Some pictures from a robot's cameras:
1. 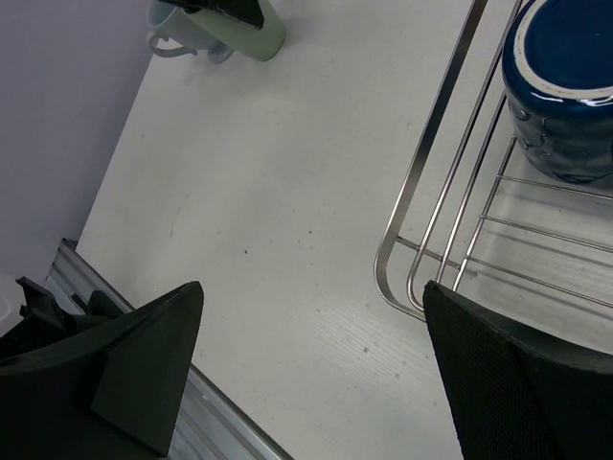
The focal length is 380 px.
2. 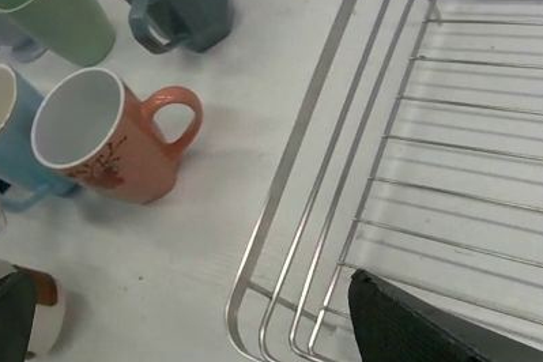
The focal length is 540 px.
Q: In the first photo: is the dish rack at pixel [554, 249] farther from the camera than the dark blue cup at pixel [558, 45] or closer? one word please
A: farther
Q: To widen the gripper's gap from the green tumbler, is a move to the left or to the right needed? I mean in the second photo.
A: right
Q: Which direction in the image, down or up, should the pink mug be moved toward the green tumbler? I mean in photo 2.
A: up
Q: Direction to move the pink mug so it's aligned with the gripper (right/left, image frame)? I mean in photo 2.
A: right
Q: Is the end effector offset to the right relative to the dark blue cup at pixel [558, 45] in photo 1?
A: no
